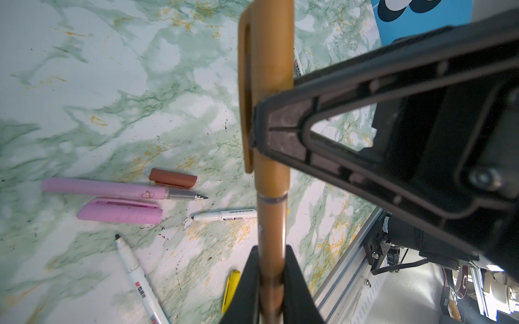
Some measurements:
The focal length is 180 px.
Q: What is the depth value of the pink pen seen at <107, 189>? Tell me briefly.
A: The range from the camera to the pink pen seen at <107, 189> is 15.1 cm.
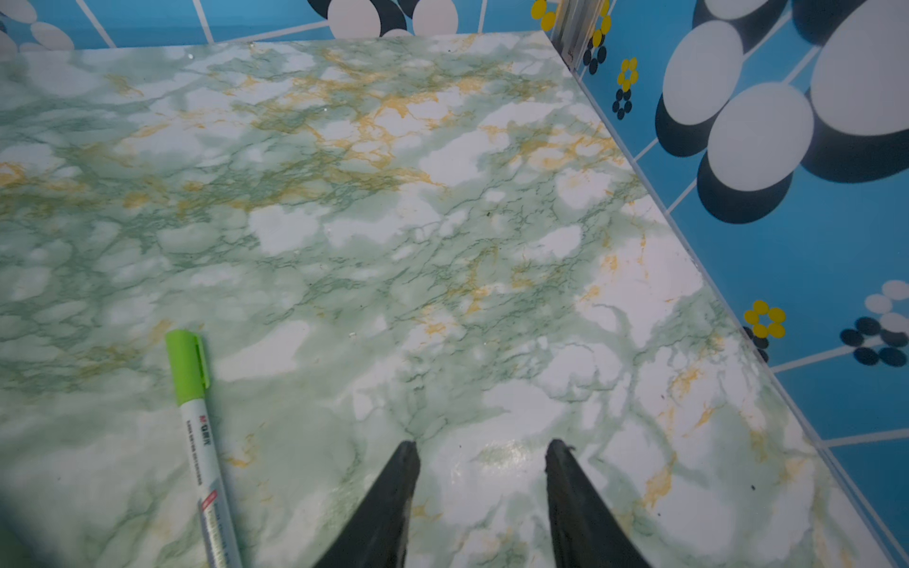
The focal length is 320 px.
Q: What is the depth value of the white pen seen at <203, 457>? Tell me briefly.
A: The range from the camera to the white pen seen at <203, 457> is 15.6 cm.
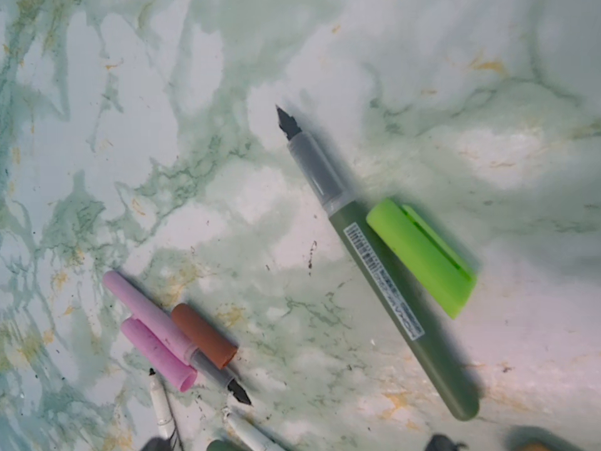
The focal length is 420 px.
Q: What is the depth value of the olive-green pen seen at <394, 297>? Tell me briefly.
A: The range from the camera to the olive-green pen seen at <394, 297> is 14.4 cm.
